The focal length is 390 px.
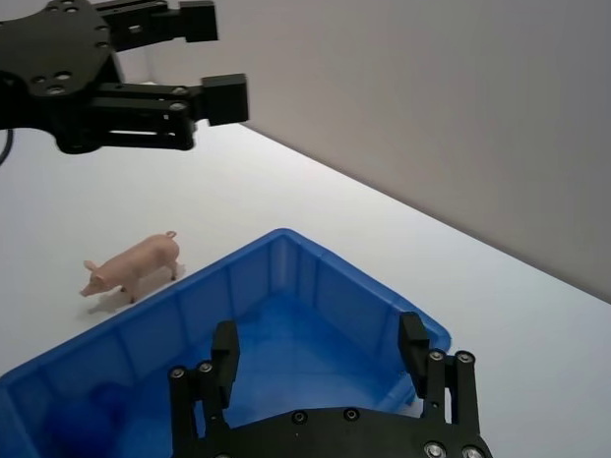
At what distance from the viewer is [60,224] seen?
1.540 ft

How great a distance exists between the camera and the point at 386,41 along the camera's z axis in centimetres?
47.3

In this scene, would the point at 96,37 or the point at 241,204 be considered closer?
the point at 96,37

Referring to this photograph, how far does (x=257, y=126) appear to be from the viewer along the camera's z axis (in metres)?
0.706

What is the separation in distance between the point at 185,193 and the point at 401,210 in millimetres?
296

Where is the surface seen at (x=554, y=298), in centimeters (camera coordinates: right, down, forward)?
(26.2, 7.3, 40.3)

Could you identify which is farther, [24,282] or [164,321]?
[24,282]

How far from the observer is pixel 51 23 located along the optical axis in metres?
0.166

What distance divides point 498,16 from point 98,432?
48.9 cm

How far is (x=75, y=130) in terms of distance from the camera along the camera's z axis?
5.78 inches

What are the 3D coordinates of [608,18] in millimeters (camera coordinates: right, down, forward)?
(256, -178, 324)

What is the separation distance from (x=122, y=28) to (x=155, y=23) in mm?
16

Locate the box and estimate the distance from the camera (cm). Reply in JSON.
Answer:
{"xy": [206, 298], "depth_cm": 31.7}

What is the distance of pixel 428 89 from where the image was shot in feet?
1.508

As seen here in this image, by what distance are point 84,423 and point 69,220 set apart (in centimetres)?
30.2

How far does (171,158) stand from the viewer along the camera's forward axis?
24.00 inches

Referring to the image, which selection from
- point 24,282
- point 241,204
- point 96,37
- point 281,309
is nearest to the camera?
point 96,37

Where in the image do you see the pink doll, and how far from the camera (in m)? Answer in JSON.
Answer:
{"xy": [133, 268], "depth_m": 0.354}

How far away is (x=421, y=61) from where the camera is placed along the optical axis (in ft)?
1.482
